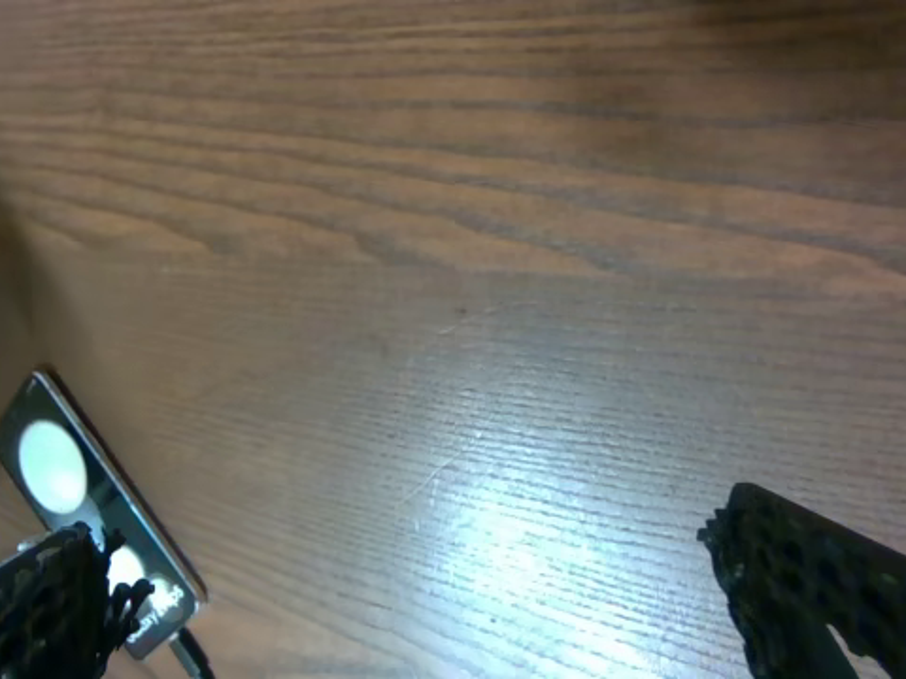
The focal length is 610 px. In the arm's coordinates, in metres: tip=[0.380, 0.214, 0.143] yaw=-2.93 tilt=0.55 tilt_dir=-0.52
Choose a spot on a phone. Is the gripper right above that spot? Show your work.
Phone: pixel (48, 446)
Spot straight below the gripper: (557, 402)
Gap right in the image ~ -0.282 m
Gap up in the image ~ -0.046 m
Image right, in the arm's axes = (cos(yaw), sin(yaw)) = (cos(-2.93), sin(-2.93)) = (-0.978, -0.210)
Image up, in the arm's axes = (-sin(yaw), cos(yaw)) = (0.210, -0.978)
Move = gap right * image right + gap up * image up = -0.282 * (-0.978, -0.210) + (-0.046) * (0.210, -0.978) = (0.266, 0.104) m
Goal = tip + move = (0.380, 0.214) + (0.266, 0.104) = (0.646, 0.318) m
Distance to move = sqrt(0.266**2 + 0.104**2) = 0.286 m
Lined up (within 0.02 m)? 0.286 >= 0.02, so no
